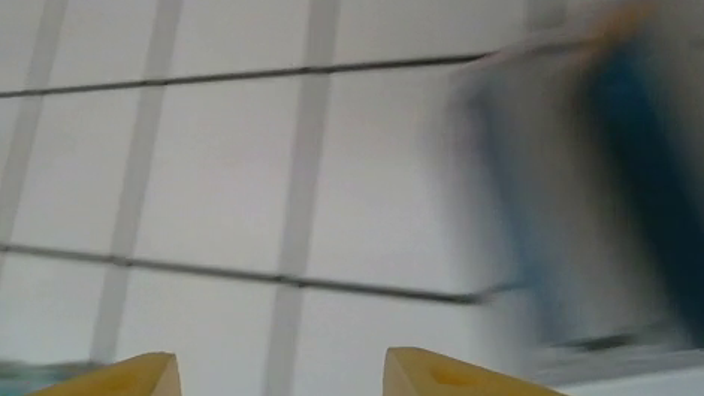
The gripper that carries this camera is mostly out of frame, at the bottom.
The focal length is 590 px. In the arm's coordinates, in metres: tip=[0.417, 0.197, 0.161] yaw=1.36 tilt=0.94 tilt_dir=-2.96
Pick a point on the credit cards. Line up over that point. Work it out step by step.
Credit cards: at (613, 195)
Spot straight below the gripper: (468, 386)
Error right in the image ≈ 0.058 m
Error up in the image ≈ 0.051 m
Image right, in the arm's axes = (cos(yaw), sin(yaw)) = (cos(1.36), sin(1.36)) = (0.209, 0.978)
Image up, in the arm's axes = (-sin(yaw), cos(yaw)) = (-0.978, 0.209)
Move = error right × image right + error up × image up = 0.058 × (0.209, 0.978) + 0.051 × (-0.978, 0.209) = (-0.038, 0.067) m
Goal = tip + move = (0.417, 0.197) + (-0.038, 0.067) = (0.379, 0.264) m
Distance to move = √((-0.038)² + 0.067²) = 0.077 m
Lined up to begin with (within 0.02 m)? 0.077 ≥ 0.02, so no
